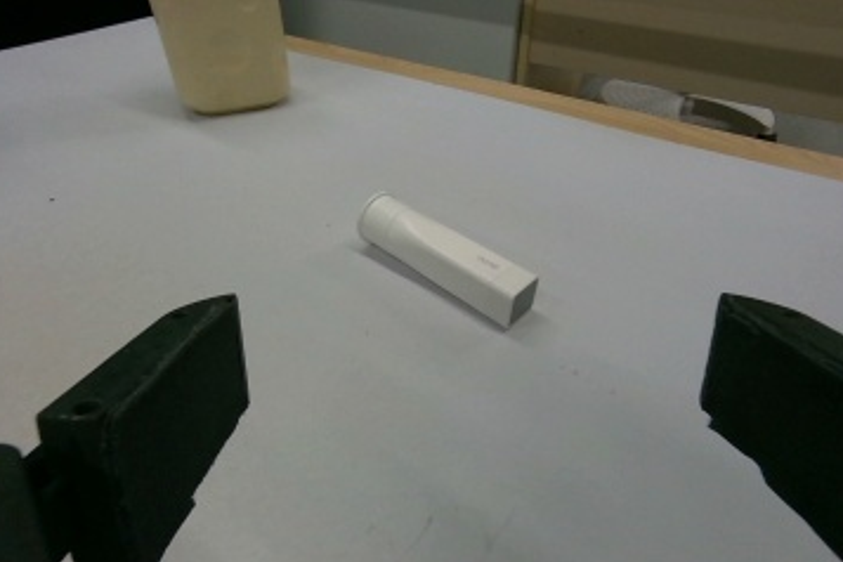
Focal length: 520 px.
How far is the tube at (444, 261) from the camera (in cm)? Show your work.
Actual size ≈ 2.4 cm
Edges: (433, 281), (460, 234)
Size in pixels = sqrt((460 - 433)^2 + (281 - 234)^2) = 54 px
Distance from the camera = focal length * actual size / size in pixels = 520 * 2.4 / 54 = 23.1 cm
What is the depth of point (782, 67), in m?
1.126
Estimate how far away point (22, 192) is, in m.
0.296
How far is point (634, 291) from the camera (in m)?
0.232
